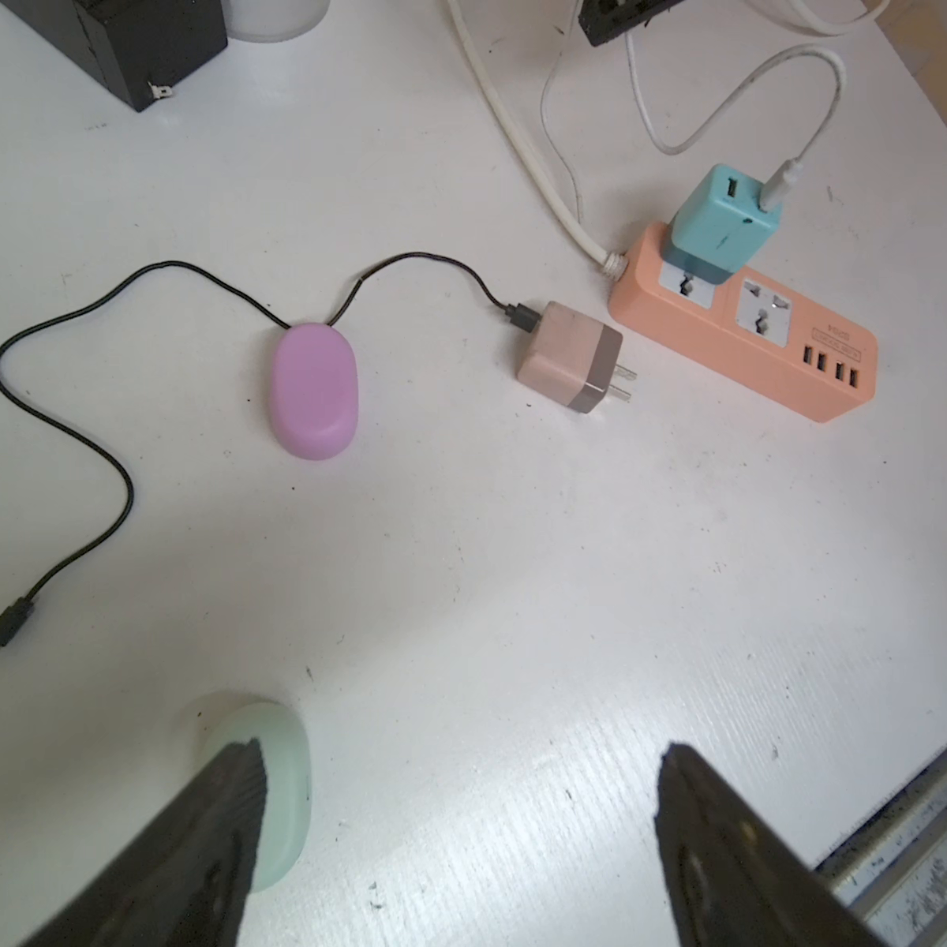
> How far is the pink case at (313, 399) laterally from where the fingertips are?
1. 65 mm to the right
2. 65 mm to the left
2
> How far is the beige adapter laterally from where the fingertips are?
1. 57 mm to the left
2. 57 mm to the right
2
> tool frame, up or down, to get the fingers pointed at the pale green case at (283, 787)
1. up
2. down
2
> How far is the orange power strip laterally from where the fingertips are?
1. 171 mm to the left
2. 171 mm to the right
2
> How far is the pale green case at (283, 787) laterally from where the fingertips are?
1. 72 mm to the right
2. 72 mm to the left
2
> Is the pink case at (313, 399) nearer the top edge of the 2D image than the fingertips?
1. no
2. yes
2
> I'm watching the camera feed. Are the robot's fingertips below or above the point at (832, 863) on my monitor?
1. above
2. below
1
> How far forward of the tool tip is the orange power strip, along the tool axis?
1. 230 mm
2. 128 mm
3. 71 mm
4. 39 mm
1
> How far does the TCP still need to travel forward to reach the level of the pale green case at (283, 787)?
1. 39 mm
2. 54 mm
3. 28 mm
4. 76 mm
4
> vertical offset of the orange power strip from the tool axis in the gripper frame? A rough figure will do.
10 mm up.
